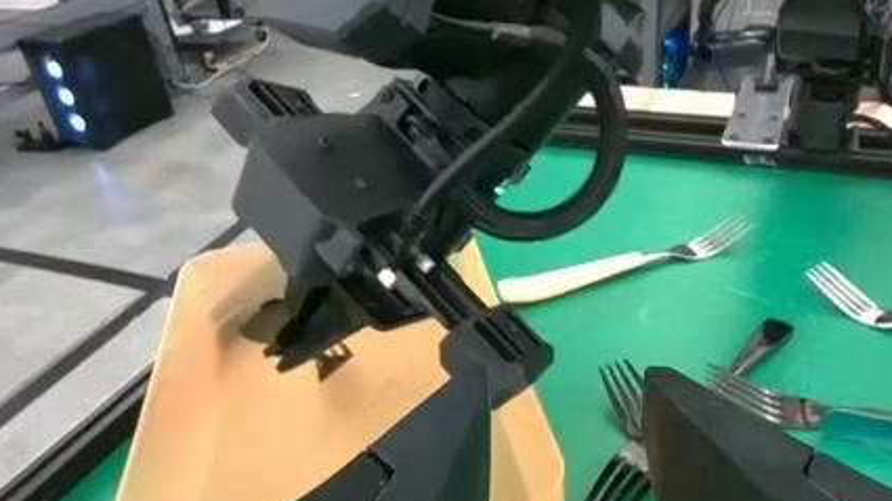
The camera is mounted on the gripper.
After the wrist spins the camera 180 degrees about its viewing axis, where does the amber plastic tray at (248, 432) appear, left or right?
Answer:
Right.
Suppose a fan blew on the amber plastic tray at (248, 432) from the side that faces away from the centre of the picture. Which way would it get pushed, right or left?
Answer:
Right.
